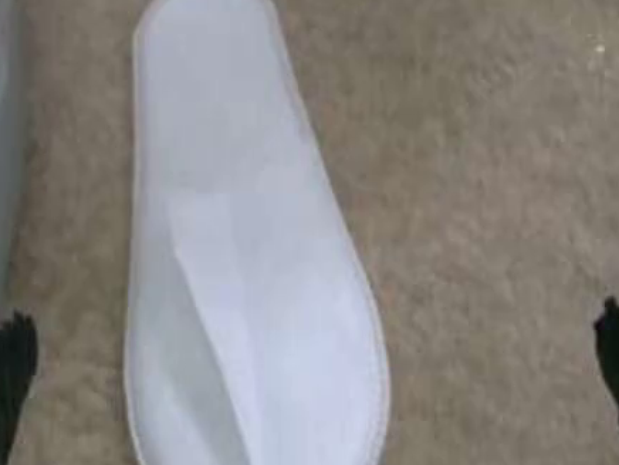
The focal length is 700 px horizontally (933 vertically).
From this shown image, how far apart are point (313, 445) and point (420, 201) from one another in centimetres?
12.0

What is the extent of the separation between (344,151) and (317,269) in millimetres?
70

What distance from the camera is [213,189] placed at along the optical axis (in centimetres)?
33.4

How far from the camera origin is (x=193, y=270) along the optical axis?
297 millimetres

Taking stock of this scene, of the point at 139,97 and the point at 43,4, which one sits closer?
the point at 139,97

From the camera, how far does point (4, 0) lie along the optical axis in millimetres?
313

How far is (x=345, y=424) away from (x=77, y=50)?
25.3 cm

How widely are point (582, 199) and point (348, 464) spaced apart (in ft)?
0.515

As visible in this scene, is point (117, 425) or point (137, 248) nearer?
point (117, 425)

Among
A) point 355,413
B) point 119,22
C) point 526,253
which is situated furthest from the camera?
point 119,22

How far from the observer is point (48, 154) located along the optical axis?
375mm

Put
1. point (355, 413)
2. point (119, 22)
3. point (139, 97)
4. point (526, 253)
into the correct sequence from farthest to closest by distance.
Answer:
point (119, 22) > point (139, 97) > point (526, 253) > point (355, 413)

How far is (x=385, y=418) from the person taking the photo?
27.6 cm

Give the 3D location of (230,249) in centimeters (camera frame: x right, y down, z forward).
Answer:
(-3.6, 0.6, 31.1)

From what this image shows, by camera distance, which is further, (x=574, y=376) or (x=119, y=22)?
(x=119, y=22)

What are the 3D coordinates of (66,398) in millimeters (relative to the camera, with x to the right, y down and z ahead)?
(-107, 54, 294)

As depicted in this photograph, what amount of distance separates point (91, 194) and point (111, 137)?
1.24 inches

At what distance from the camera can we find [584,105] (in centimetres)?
37.2

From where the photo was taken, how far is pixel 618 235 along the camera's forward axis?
0.326 meters

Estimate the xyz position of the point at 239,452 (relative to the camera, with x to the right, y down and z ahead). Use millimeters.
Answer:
(-27, 63, 260)

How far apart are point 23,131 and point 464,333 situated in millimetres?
216

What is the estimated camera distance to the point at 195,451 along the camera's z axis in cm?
26.7

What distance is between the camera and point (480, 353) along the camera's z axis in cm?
29.7
